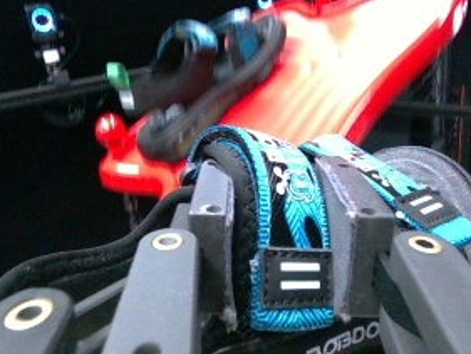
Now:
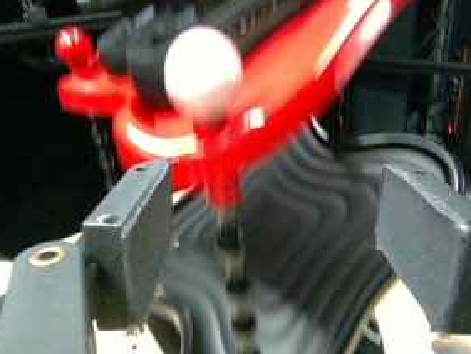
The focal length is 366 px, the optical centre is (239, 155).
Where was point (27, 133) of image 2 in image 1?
[48, 186]
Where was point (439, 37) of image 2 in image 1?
[436, 77]
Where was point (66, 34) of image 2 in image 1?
[104, 120]
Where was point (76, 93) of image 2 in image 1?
[114, 174]
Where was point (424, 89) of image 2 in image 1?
[426, 128]
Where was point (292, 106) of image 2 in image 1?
moved
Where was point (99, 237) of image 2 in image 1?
on the gripper
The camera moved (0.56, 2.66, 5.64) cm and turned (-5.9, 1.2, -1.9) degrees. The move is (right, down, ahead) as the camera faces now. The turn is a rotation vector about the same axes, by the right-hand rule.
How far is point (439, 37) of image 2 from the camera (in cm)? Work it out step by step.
Same point in image 1: (436, 77)
Lens distortion: small
Without the rotation = (436, 77) rotated by (5.9, -1.2, 1.9) degrees = (434, 44)
Shift in y = 44 - 37 = 7 px, too small to triangulate
Estimated depth ≈ 173.9 cm
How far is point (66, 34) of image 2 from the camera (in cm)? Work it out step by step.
Same point in image 1: (104, 120)
Lens distortion: small
Without the rotation = (104, 120) rotated by (5.9, -1.2, 1.9) degrees = (95, 76)
Shift in y = 76 - 34 = 42 px
Pixels from centre = 76 - 155 = -79 px
Depth = (focal length · move down - pixels from centre · move ahead) / shift = (366 · 2.66 - (-79) · 5.64) / 42 = (973.56 - (-445.56)) / 42 = 1419.12 / 42 = 33.8 cm
